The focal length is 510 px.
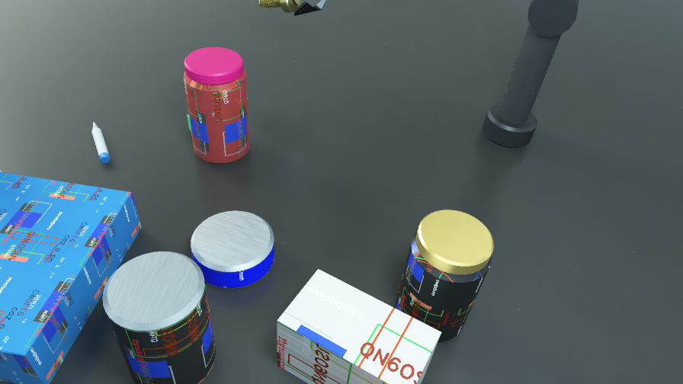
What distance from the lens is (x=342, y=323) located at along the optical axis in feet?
1.362

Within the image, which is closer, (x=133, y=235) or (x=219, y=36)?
(x=133, y=235)

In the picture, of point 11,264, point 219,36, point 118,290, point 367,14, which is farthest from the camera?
point 367,14

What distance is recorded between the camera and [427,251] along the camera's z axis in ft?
1.392

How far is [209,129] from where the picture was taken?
0.620 m

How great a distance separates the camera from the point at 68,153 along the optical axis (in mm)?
653

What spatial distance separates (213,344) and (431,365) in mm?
201

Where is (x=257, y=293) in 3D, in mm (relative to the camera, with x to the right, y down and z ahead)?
(-86, 104, 519)

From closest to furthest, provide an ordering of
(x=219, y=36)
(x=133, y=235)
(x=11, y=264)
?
(x=11, y=264), (x=133, y=235), (x=219, y=36)

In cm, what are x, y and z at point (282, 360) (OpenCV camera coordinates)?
(-5.2, 15.0, 45.1)

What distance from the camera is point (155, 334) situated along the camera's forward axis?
36.7 cm

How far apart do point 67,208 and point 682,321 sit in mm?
648

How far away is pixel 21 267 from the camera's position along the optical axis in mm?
452

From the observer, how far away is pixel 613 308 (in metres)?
0.543

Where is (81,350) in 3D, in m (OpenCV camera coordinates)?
(-0.234, 0.143, 0.459)

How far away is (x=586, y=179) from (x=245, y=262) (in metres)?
0.486

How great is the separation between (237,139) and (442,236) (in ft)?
1.046

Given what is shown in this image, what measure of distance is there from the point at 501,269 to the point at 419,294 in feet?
0.527

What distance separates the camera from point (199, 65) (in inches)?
23.00

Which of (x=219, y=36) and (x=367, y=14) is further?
(x=367, y=14)

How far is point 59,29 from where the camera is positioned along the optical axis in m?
0.892

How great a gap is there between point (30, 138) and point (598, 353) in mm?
722
